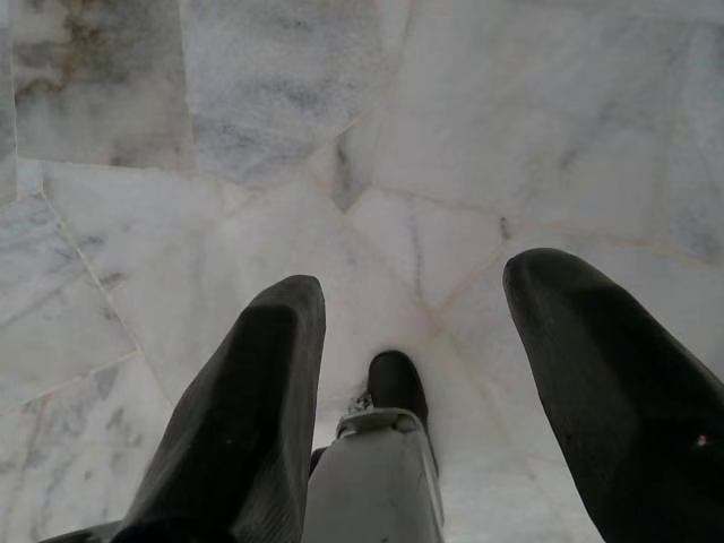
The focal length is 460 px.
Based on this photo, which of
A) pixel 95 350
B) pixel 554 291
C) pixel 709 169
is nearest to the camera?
pixel 554 291

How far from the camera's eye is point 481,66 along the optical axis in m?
0.663

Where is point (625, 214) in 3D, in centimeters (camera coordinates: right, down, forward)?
(36.8, -7.3, 62.5)

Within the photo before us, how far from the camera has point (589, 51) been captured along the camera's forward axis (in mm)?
645

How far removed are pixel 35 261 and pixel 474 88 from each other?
75.7cm

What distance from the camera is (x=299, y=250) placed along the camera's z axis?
0.685m

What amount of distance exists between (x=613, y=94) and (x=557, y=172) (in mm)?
136

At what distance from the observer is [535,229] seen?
0.637 meters

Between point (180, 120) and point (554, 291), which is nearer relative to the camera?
point (554, 291)

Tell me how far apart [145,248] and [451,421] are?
1.765 feet

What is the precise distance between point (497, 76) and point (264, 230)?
413mm

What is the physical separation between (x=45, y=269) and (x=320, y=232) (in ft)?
1.541

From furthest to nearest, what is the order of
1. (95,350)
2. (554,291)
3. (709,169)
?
1. (95,350)
2. (709,169)
3. (554,291)

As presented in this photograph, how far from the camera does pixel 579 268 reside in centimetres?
8.5

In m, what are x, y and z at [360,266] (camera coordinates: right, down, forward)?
(0.002, -0.001, 0.669)

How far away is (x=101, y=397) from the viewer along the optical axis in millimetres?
720

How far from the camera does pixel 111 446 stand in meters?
0.711

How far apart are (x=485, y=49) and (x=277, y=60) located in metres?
0.317

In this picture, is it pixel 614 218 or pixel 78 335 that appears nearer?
pixel 614 218

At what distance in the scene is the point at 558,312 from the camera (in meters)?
0.078

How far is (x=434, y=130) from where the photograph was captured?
0.666m

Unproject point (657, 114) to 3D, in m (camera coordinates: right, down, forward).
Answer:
(0.416, -0.212, 0.628)

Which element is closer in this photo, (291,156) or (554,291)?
(554,291)
